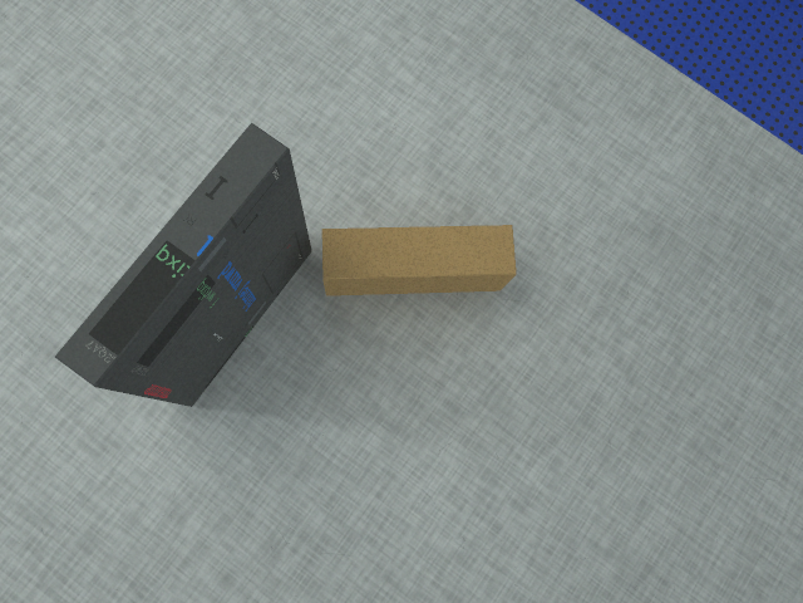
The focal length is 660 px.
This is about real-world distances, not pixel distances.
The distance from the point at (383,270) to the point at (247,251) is 11.1 cm.
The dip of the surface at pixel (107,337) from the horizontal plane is 0 deg.
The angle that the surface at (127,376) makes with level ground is 90 deg.
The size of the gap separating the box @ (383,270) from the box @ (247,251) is 1.0 cm.
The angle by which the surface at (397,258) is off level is 0 deg.
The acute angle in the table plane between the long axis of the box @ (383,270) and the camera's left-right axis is 3 deg.
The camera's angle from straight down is 13 deg.
